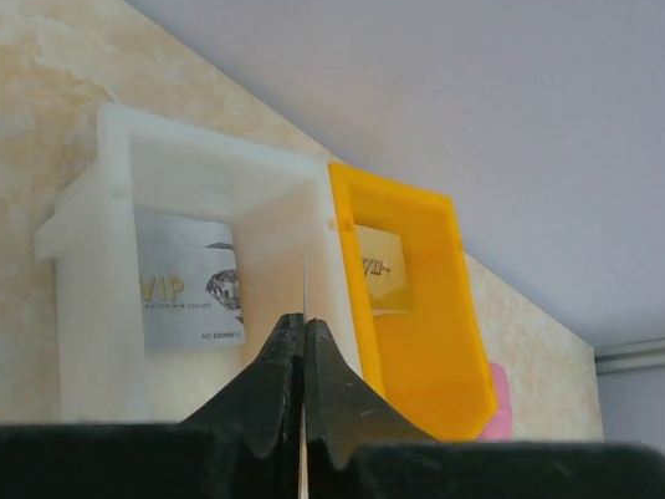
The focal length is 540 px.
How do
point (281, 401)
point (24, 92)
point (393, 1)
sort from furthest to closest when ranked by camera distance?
point (393, 1) → point (24, 92) → point (281, 401)

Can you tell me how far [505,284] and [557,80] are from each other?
0.263 m

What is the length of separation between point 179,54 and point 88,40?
5.9cm

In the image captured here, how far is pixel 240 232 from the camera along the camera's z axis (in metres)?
0.307

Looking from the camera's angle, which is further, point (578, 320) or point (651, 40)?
point (578, 320)

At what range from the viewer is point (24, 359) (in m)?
0.220

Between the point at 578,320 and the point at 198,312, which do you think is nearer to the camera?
the point at 198,312

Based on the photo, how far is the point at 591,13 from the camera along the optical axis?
30.6cm

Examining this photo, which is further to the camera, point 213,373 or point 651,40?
point 651,40

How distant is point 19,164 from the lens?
24.2 centimetres

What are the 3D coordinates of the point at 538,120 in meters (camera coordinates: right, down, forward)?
(0.143, -0.090, 0.383)

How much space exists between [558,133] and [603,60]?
0.067 meters

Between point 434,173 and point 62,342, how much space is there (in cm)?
31.0

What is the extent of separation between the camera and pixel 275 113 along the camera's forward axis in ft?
1.250

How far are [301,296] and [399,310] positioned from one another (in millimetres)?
102

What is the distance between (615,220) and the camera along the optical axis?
47.4 centimetres

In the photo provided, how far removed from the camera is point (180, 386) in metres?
0.265

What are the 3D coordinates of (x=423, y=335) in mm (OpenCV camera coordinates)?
(59, 57, 358)

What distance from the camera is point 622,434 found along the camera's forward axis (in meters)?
0.676

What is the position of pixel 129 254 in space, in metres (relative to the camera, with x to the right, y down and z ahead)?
(-0.072, 0.002, 0.187)

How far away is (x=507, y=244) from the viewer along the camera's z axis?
52.2 centimetres

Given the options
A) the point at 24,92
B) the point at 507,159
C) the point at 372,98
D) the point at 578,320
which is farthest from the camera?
the point at 578,320

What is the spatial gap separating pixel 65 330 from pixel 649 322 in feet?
2.095
